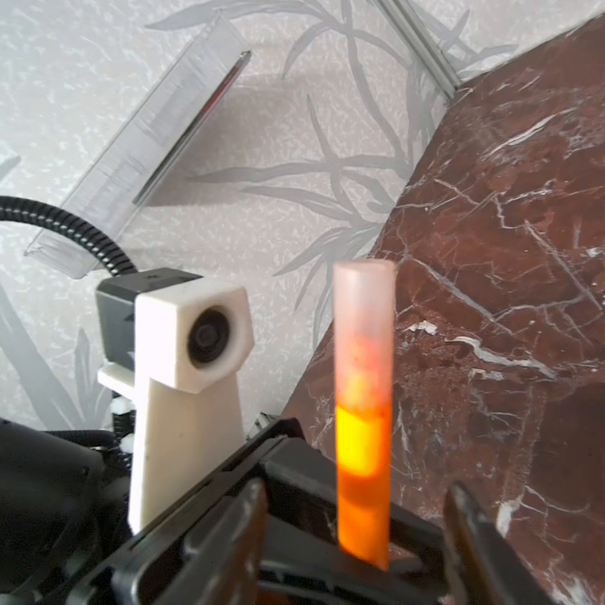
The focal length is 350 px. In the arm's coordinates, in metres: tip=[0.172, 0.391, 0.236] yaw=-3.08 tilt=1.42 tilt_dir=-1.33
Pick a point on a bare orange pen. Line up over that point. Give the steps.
Bare orange pen: pixel (364, 279)
Going straight down, the gripper lands at: (364, 504)
Offset right in the image ≈ 0.039 m
Offset up in the image ≈ 0.027 m
Image right, in the arm's axes = (cos(yaw), sin(yaw)) = (cos(-3.08), sin(-3.08)) = (-0.998, -0.062)
Image up, in the arm's axes = (-sin(yaw), cos(yaw)) = (0.062, -0.998)
Move = offset right × image right + offset up × image up = 0.039 × (-0.998, -0.062) + 0.027 × (0.062, -0.998) = (-0.037, -0.029) m
Target = tip + move = (0.172, 0.391) + (-0.037, -0.029) = (0.135, 0.362) m
Distance to move = √((-0.037)² + (-0.029)²) = 0.047 m
Already lined up (within 0.02 m)? 0.047 ≥ 0.02, so no
